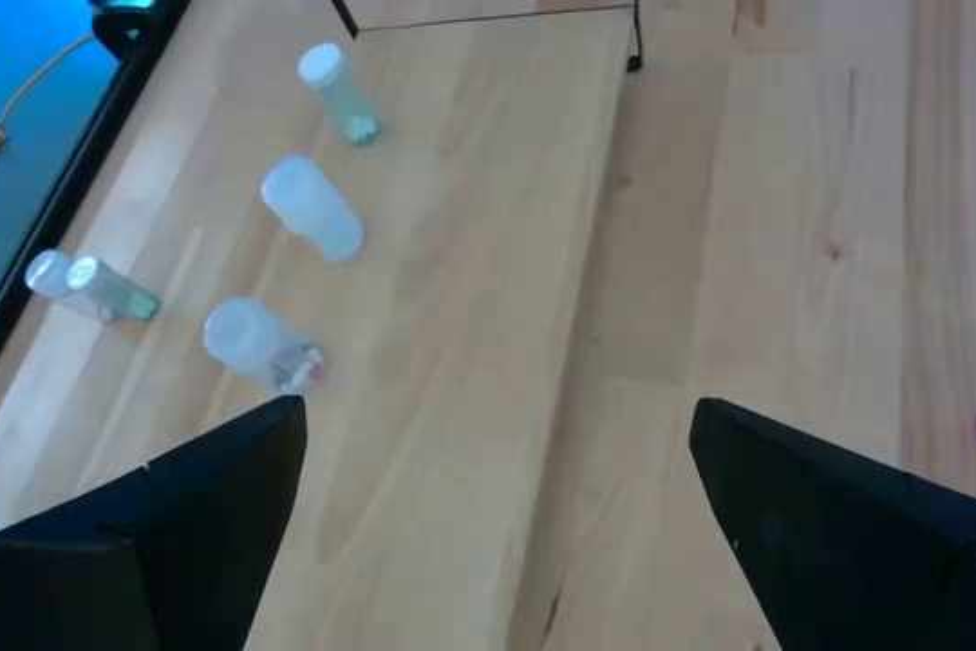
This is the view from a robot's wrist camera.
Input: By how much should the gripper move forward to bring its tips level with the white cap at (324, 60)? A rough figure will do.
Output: 27 centimeters
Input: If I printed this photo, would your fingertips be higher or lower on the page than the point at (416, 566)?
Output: higher
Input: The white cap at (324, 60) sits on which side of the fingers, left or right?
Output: left
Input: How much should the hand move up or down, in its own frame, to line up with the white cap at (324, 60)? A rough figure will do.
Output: up: 9 centimeters
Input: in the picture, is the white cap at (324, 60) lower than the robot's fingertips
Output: no
